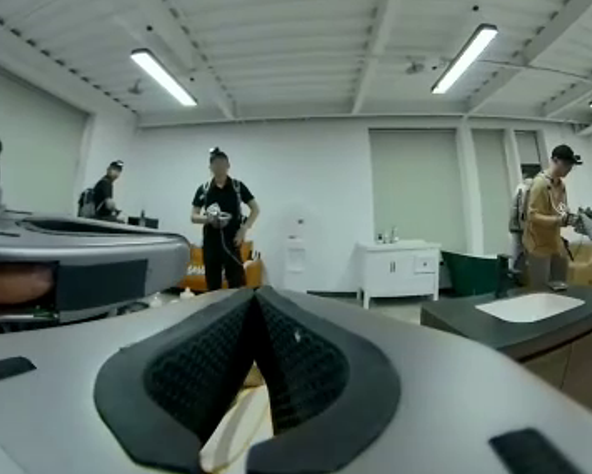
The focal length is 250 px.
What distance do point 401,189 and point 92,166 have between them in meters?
4.63

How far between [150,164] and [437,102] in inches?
187.63

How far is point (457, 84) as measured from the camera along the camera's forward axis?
279.1 cm

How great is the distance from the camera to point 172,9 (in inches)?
55.19

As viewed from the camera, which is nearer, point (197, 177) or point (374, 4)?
point (374, 4)

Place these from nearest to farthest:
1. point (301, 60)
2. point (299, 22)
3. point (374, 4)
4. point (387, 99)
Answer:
1. point (374, 4)
2. point (299, 22)
3. point (301, 60)
4. point (387, 99)

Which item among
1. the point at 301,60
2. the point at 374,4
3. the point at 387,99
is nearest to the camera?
the point at 374,4

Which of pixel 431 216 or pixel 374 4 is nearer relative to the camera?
pixel 374 4

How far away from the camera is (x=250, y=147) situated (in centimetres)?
364.2

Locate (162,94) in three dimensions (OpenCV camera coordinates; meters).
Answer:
(-1.958, -2.040, 2.978)

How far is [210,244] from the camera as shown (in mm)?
2241

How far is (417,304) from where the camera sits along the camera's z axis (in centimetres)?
324.4

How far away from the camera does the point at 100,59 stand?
1.92m

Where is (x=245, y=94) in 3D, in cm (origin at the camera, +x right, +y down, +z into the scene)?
(-67.3, -198.7, 311.7)

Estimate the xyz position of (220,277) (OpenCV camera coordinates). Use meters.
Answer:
(-0.702, 0.408, 2.399)

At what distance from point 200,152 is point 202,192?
1.90m

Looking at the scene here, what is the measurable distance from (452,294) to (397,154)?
2.17 metres

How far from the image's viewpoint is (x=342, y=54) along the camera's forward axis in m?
2.23

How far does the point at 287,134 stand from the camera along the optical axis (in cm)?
361.2

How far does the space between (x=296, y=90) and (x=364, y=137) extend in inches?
49.31

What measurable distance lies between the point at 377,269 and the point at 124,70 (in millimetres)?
4105

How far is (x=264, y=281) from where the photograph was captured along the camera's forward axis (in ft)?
12.33
